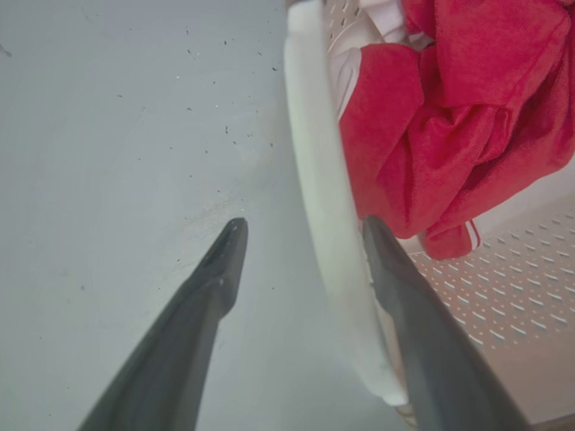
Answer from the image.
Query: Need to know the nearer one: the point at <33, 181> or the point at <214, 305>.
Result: The point at <214, 305>.
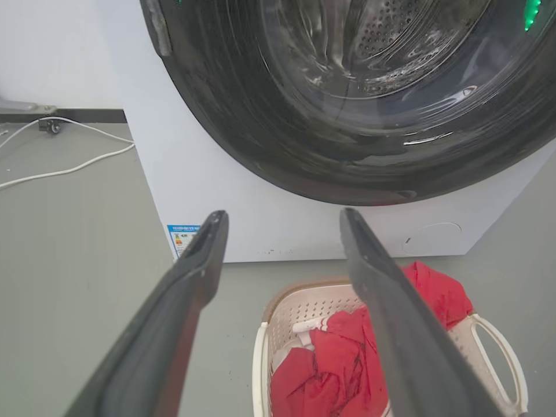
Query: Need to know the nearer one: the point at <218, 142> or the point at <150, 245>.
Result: The point at <218, 142>.
